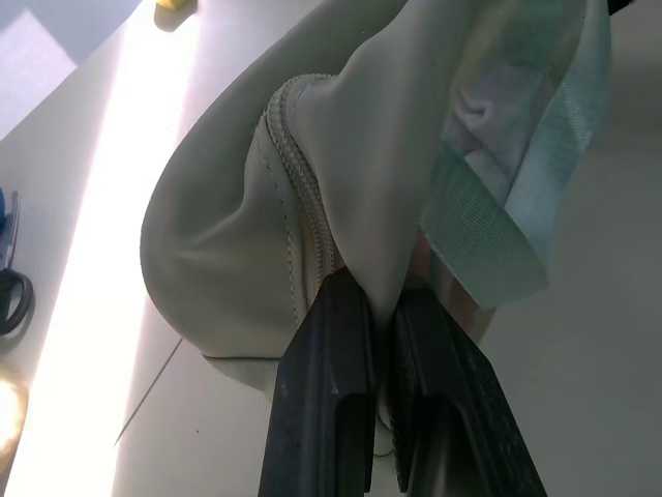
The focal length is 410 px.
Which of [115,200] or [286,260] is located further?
[115,200]

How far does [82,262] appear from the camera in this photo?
1.079 feet

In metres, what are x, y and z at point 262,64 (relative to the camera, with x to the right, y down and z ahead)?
(-0.018, -0.049, 0.108)

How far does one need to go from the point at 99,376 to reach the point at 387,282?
0.269 meters

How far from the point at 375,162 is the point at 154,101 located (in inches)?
16.80

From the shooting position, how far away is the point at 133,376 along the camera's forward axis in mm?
263

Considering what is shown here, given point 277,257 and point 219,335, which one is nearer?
point 277,257

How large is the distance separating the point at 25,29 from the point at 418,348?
0.862 metres

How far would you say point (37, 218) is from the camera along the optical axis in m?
0.374

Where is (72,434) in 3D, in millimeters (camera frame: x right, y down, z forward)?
(-163, 117, 253)

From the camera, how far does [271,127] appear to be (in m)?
0.090

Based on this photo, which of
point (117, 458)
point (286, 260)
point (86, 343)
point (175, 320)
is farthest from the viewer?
point (86, 343)

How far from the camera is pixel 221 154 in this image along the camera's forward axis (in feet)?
0.338

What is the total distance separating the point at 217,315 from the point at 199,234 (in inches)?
0.97

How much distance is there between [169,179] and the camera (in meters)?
0.105

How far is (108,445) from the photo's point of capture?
9.57 inches

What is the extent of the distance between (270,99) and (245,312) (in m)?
0.055

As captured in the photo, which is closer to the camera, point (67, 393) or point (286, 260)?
point (286, 260)

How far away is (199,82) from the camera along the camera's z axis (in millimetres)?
421

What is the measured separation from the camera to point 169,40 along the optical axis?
0.489 m

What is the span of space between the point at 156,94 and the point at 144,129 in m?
0.054

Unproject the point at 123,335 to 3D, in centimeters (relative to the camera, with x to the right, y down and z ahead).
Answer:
(-14.5, 6.0, 28.2)

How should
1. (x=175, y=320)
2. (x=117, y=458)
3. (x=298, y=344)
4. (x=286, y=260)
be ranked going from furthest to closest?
(x=117, y=458) > (x=175, y=320) > (x=286, y=260) > (x=298, y=344)
